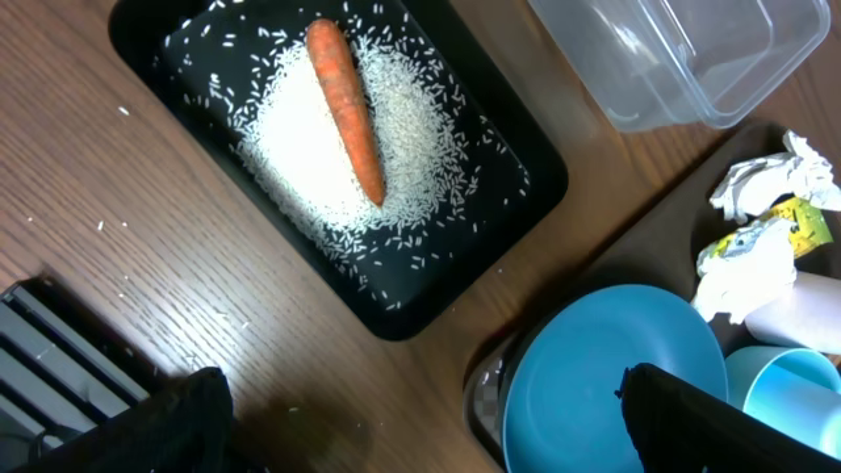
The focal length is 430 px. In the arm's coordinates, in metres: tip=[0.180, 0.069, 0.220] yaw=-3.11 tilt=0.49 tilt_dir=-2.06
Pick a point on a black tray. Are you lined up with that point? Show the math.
Black tray: pixel (523, 168)
Where the gripper would land: (342, 273)
Gap right in the image ≈ 0.143 m
Gap up in the image ≈ 0.083 m
Image right, in the arm's axes = (cos(yaw), sin(yaw)) = (cos(-3.11), sin(-3.11)) = (-1.000, -0.032)
Image up, in the arm's axes = (-sin(yaw), cos(yaw)) = (0.032, -1.000)
Move = gap right × image right + gap up × image up = 0.143 × (-1.000, -0.032) + 0.083 × (0.032, -1.000) = (-0.140, -0.088) m
Target = tip + move = (0.180, 0.069) + (-0.140, -0.088) = (0.040, -0.019) m
Length of the move = √((-0.140)² + (-0.088)²) = 0.165 m
Lined up (within 0.02 m)? 0.165 ≥ 0.02, so no
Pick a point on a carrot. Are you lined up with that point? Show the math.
Carrot: pixel (329, 47)
Where the gripper would land: (342, 273)
Gap right in the image ≈ -0.011 m
Gap up in the image ≈ 0.152 m
Image right, in the arm's axes = (cos(yaw), sin(yaw)) = (cos(-3.11), sin(-3.11)) = (-1.000, -0.032)
Image up, in the arm's axes = (-sin(yaw), cos(yaw)) = (0.032, -1.000)
Move = gap right × image right + gap up × image up = -0.011 × (-1.000, -0.032) + 0.152 × (0.032, -1.000) = (0.016, -0.152) m
Target = tip + move = (0.180, 0.069) + (0.016, -0.152) = (0.196, -0.083) m
Length of the move = √(0.016² + (-0.152)²) = 0.153 m
Lined up (within 0.02 m)? 0.153 ≥ 0.02, so no
